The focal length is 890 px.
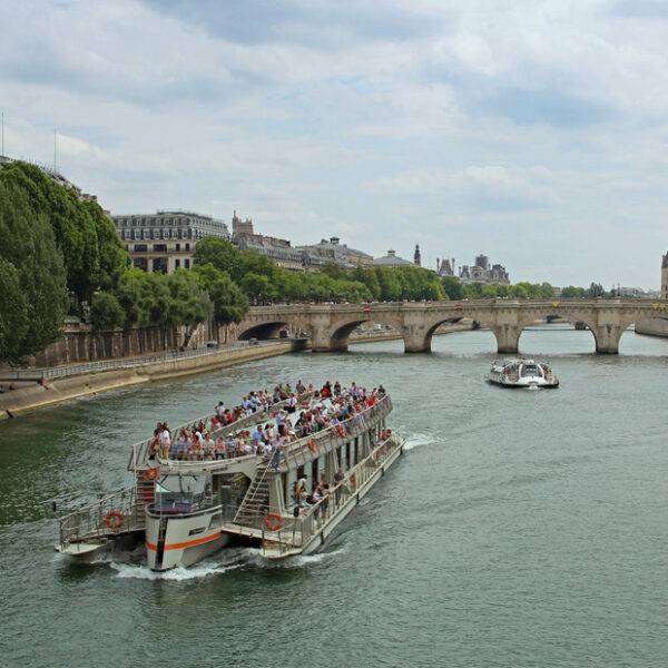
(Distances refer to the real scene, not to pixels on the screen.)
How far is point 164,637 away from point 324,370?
5868 cm

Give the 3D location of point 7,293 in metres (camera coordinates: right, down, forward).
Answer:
(-17.42, -2.17, 47.56)

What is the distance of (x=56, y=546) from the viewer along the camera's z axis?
2611cm

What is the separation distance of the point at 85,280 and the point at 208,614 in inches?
2102

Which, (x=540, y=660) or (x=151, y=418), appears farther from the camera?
(x=151, y=418)

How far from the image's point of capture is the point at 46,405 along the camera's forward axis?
176 ft

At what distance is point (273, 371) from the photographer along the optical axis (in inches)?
3120

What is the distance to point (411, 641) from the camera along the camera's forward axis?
2092cm

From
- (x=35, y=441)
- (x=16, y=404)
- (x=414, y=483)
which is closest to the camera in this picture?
(x=414, y=483)

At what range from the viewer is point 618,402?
57.3 meters

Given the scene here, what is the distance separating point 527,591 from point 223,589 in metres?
8.07

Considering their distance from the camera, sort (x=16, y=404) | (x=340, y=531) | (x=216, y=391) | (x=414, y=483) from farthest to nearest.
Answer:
(x=216, y=391)
(x=16, y=404)
(x=414, y=483)
(x=340, y=531)

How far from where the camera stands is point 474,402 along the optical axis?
57.9m

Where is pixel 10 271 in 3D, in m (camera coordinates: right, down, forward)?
(-17.44, -3.39, 48.12)

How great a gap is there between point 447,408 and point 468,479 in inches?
768

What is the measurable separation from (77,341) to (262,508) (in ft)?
161

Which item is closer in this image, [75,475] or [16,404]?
[75,475]

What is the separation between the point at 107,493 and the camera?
3238cm

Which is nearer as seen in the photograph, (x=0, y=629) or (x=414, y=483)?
(x=0, y=629)

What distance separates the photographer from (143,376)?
68.9 m

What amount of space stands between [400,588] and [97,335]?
182ft

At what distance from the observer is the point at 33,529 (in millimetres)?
28328

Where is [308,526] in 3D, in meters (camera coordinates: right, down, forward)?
(-0.72, 5.55, 25.77)
